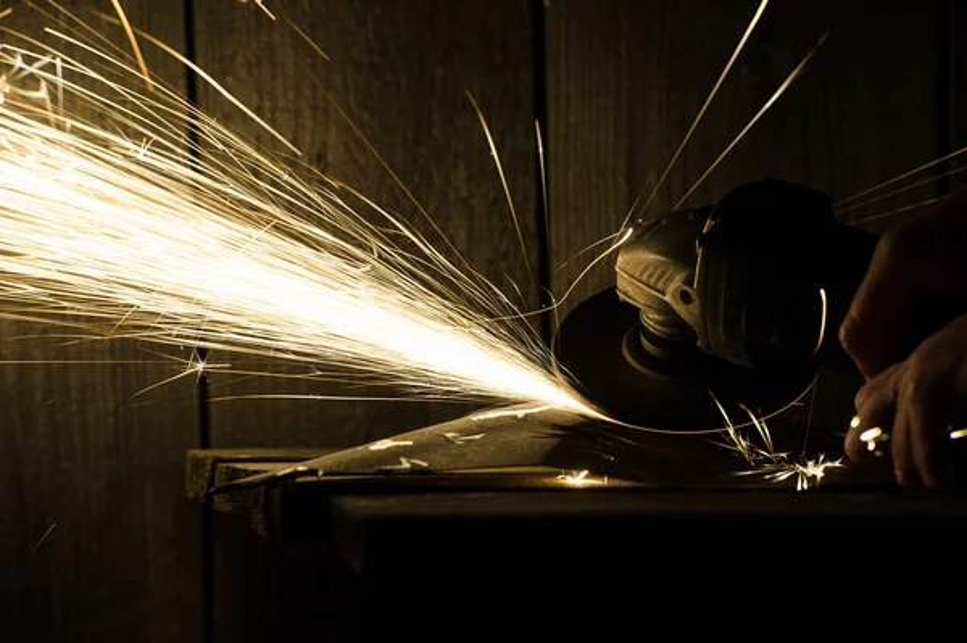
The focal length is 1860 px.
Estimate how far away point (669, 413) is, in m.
0.917
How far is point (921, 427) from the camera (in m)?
0.779
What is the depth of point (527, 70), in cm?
103.5
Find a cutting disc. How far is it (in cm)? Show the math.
Pixel: (655, 379)
Edge pixels: (555, 340), (787, 405)
Size in pixels = sqrt((787 - 555)^2 + (405 - 340)^2) = 241 px
Real size ≈ 12.0 cm
Distance from the camera = focal length * real size / size in pixels = 1860 * 12.0 / 241 = 92.6 cm
